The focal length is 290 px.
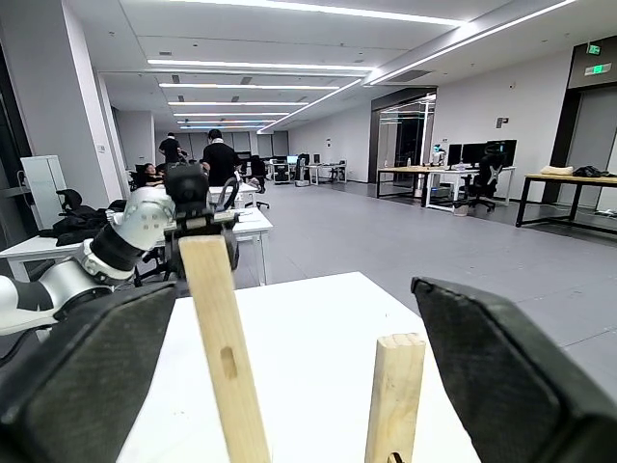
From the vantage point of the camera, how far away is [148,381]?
3.19 inches

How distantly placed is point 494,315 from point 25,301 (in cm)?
47.8

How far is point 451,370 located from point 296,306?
681mm

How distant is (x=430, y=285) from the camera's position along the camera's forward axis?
89 mm

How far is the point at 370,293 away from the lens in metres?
0.779

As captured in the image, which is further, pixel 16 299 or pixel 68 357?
pixel 16 299

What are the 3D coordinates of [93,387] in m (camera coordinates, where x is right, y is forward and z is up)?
(-0.043, 0.060, -0.027)

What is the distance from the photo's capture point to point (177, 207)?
363mm

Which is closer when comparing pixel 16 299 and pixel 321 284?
pixel 16 299

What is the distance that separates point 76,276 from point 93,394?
437mm

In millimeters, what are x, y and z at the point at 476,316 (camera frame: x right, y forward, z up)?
(40, 67, -14)

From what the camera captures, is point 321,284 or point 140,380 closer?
point 140,380

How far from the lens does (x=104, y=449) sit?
6.2 centimetres

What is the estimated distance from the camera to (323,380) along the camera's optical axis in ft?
1.659

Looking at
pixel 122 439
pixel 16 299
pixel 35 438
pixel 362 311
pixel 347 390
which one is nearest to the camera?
pixel 35 438

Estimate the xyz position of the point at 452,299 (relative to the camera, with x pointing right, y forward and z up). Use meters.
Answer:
(0.039, 0.076, -0.011)

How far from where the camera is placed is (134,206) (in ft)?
1.322

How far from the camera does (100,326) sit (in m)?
0.063

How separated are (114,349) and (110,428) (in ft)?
0.056

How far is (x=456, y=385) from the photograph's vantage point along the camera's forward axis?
75 mm

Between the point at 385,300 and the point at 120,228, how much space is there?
0.593 metres

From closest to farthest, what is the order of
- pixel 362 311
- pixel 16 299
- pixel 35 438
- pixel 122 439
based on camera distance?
1. pixel 35 438
2. pixel 122 439
3. pixel 16 299
4. pixel 362 311
